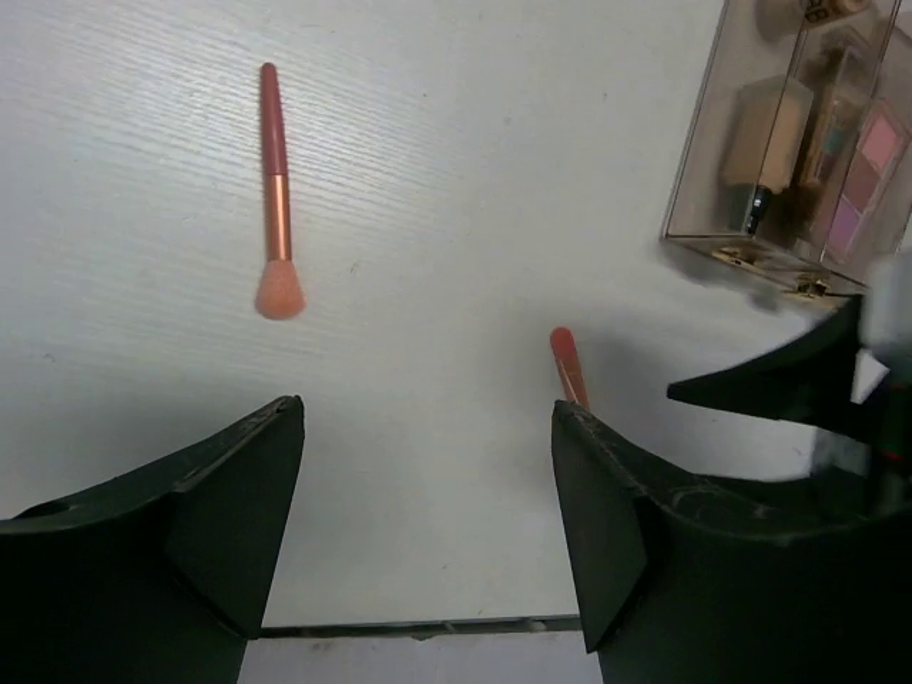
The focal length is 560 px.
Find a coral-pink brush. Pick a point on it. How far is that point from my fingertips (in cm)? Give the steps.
Where the fingertips would meet: at (425, 410), depth ≈ 14.9 cm
Coral-pink brush: at (280, 298), depth ≈ 27.2 cm
Ahead = object depth − fingertip depth = 27.2 − 14.9 = 12.3 cm
Right of the fingertips ≈ -7.5 cm
Down from the fingertips ≈ -4.1 cm
Distance = √(ahead² + right² + down²) = √(12.3² + (-7.5)² + (-4.1)²) = 15.0 cm
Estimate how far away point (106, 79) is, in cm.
23.5
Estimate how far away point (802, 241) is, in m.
0.371
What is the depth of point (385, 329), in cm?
30.6
